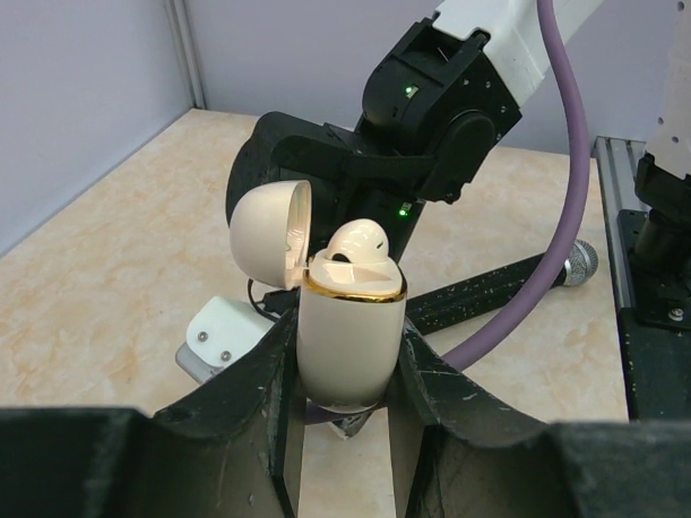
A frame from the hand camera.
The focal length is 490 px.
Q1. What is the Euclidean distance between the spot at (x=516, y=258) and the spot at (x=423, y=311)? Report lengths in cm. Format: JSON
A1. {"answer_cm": 17.3}

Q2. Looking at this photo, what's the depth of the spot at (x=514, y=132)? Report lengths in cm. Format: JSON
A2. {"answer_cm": 82.7}

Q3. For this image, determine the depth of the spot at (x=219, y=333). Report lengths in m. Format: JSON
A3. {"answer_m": 0.274}

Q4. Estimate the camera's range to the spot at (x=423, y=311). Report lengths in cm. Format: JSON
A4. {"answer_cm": 46.7}

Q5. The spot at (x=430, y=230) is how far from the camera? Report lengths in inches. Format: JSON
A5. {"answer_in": 24.4}

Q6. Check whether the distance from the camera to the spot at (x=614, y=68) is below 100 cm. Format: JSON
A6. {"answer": true}

